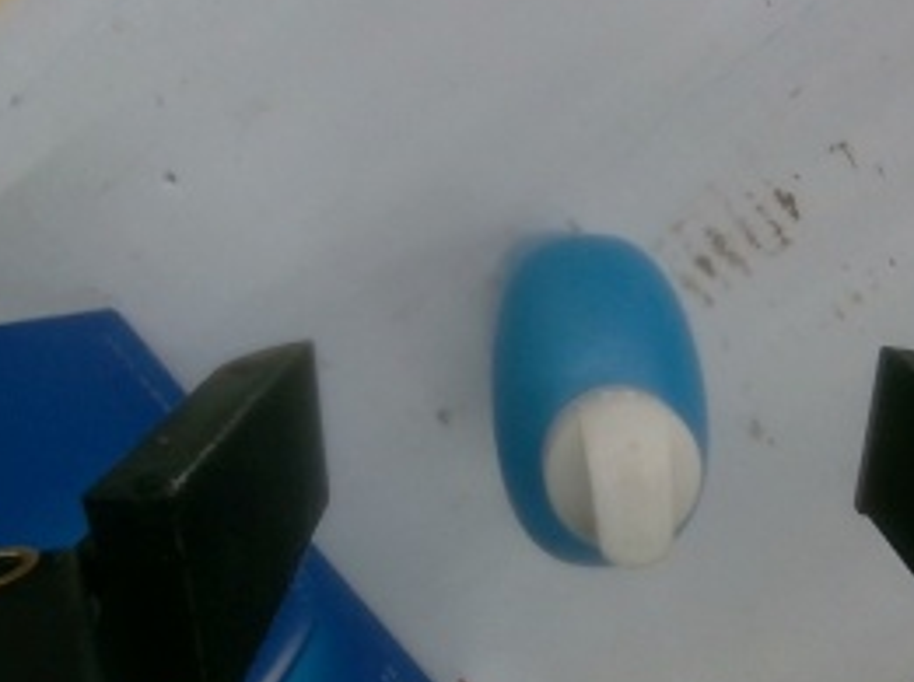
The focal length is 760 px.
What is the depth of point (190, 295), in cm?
33.3
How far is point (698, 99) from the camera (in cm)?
32.8
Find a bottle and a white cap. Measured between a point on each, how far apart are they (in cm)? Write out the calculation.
Bottle: pixel (597, 382), depth ≈ 17.3 cm
White cap: pixel (625, 463), depth ≈ 15.4 cm
Gap in the image plane ≈ 1.6 cm
Depth gap = 17.3 − 15.4 = 1.9 cm
Total distance = √(gap in the image plane² + depth gap²) = √(1.6² + 1.9²) = 2.5 cm
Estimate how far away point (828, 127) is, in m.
0.33
